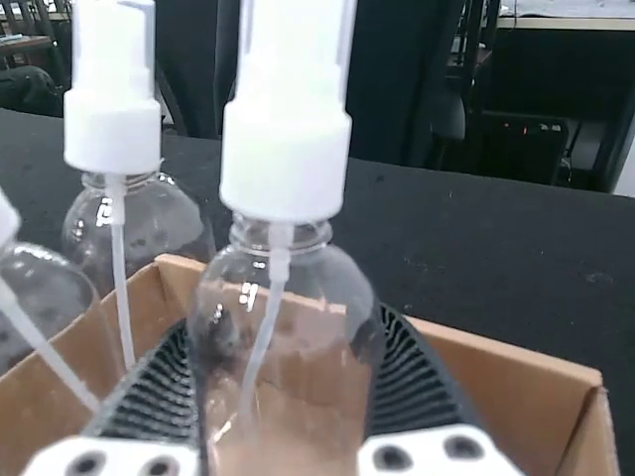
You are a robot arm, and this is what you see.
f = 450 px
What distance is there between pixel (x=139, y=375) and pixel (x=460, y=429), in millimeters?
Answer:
63
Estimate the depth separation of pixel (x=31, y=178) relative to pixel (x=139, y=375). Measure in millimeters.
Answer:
239
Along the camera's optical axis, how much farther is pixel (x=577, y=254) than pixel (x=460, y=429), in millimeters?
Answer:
153
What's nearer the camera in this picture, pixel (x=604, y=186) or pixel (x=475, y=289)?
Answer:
pixel (x=475, y=289)
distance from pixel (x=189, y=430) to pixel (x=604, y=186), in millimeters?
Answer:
1692
